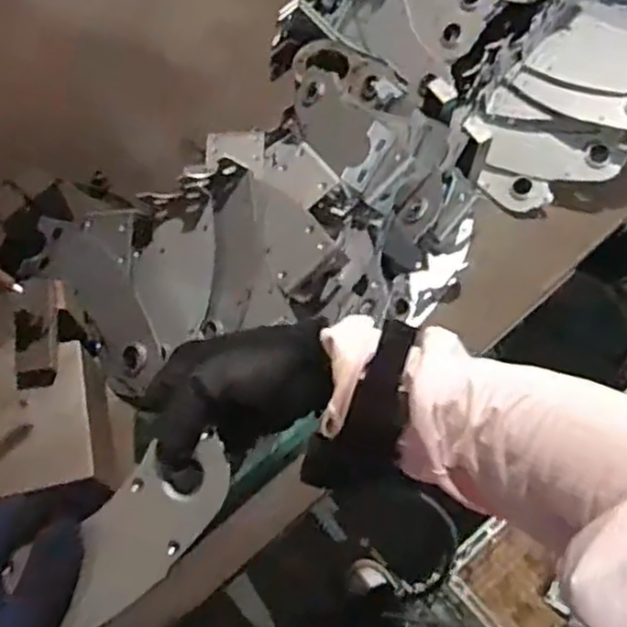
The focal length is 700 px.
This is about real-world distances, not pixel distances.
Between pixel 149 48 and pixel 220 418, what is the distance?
2.444 feet

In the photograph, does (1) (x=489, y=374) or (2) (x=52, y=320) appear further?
(2) (x=52, y=320)

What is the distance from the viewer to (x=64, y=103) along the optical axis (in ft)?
3.158

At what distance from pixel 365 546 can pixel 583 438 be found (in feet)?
3.450

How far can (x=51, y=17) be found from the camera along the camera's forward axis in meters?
0.944

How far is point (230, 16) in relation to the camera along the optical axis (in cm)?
98.2

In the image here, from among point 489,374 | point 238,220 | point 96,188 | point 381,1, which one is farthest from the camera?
point 381,1

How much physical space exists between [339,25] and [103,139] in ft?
1.184

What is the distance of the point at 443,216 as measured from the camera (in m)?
0.744

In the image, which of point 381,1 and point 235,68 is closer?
point 381,1

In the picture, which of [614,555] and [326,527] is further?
[326,527]

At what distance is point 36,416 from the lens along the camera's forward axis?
554 mm

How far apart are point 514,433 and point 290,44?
0.657 m

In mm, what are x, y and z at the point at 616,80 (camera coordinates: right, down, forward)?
(316, -243, 744)

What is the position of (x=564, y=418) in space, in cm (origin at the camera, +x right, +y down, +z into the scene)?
(12.3, 5.2, 34.5)

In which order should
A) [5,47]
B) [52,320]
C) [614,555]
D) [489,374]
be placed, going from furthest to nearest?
[5,47] > [52,320] > [489,374] > [614,555]

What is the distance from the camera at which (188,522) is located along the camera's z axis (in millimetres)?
388

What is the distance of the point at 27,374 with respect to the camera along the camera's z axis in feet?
1.821

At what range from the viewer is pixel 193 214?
0.647 meters

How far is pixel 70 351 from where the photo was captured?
57.1cm

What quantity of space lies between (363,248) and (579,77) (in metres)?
0.310

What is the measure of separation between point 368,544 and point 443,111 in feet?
2.815

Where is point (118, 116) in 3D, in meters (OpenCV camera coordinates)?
(-0.271, -0.273, 0.982)
